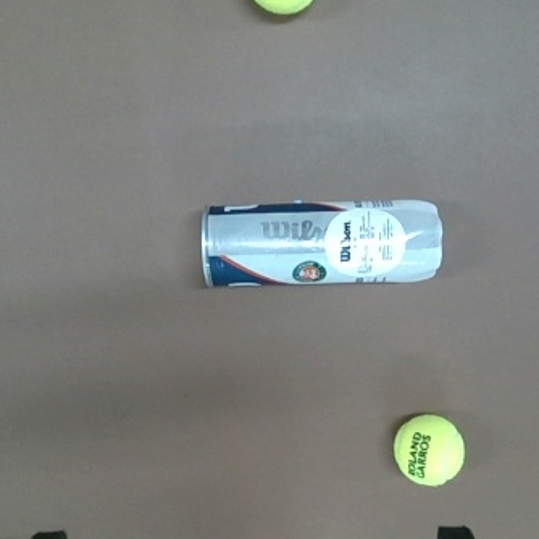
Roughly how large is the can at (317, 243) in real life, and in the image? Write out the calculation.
Real size ~ 20.8 cm
Endpoints: (202, 246), (440, 240)
Size in pixels = sqrt((440 - 202)**2 + (246 - 240)**2) = 238 px
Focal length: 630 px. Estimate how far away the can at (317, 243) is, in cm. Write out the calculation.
Depth = focal length * real size / size in pixels = 630 * 20.8 / 238 = 55.1 cm
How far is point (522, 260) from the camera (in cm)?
61.7
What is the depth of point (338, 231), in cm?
54.3
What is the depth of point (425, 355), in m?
0.64
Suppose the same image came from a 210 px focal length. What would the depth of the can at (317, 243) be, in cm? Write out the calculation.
Depth = focal length * real size / size in pixels = 210 * 20.8 / 238 = 18.4 cm
